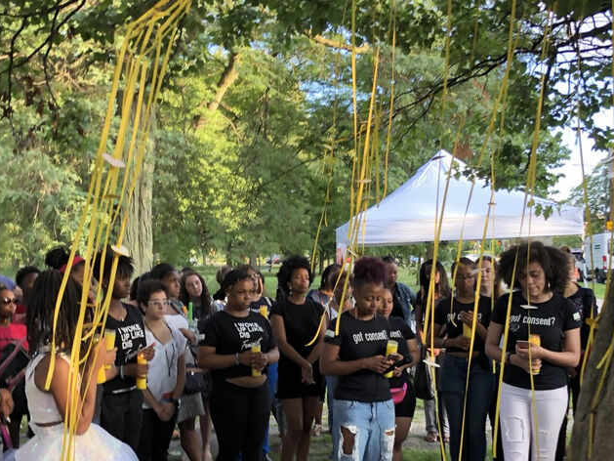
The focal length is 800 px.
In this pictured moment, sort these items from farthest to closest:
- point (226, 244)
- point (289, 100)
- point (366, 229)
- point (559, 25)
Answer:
point (226, 244), point (289, 100), point (366, 229), point (559, 25)

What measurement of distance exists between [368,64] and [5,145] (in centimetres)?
1120

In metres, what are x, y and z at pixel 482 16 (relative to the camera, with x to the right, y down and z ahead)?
(1.19, -1.44, 5.57)

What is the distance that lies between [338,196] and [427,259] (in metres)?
4.41

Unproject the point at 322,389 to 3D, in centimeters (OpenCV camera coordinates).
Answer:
(13, 129, 648)

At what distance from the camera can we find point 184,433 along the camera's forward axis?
673cm

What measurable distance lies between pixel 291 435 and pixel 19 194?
13.8 meters

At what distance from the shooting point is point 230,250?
21153 millimetres

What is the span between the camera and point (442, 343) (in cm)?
667

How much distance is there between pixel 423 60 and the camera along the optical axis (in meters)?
13.9

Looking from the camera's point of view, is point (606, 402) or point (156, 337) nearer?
point (606, 402)

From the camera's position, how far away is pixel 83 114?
23.6ft

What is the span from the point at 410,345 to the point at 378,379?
87cm

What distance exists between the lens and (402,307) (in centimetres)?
831

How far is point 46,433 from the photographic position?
345cm

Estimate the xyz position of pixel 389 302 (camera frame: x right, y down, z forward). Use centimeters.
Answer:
(56, 49, 542)

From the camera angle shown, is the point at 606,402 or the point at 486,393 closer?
the point at 606,402

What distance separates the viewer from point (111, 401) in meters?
5.21

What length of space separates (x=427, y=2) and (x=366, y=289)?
6.53 metres

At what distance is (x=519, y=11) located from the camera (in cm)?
557

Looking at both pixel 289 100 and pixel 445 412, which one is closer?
pixel 445 412

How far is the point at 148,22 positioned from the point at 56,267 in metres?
3.88

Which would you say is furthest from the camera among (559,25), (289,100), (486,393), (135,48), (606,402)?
(289,100)
